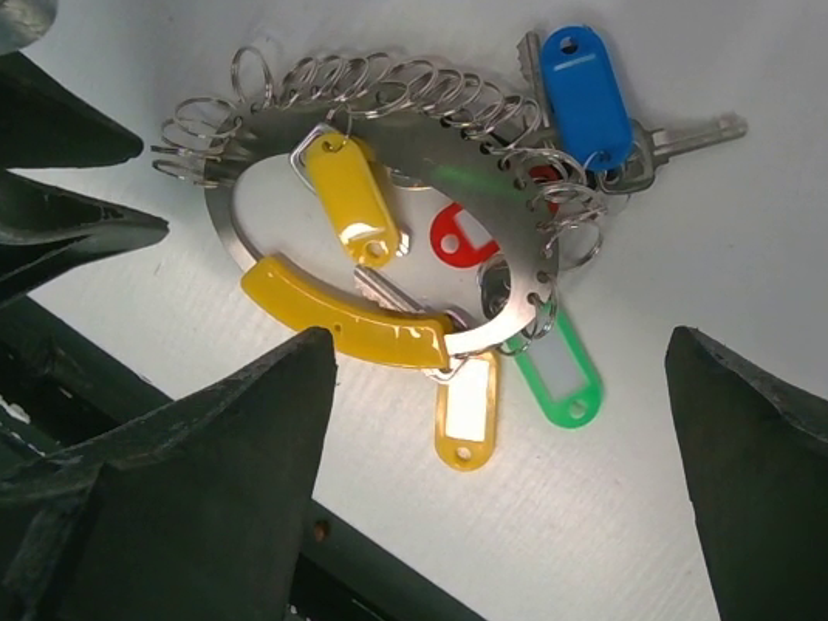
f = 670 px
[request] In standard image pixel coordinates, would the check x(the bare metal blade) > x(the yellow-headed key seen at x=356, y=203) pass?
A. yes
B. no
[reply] A
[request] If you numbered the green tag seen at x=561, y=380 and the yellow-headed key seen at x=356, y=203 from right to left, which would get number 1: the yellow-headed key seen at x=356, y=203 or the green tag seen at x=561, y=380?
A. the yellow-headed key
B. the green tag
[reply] B
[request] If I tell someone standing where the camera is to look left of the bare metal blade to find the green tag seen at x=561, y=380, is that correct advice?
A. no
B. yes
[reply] B
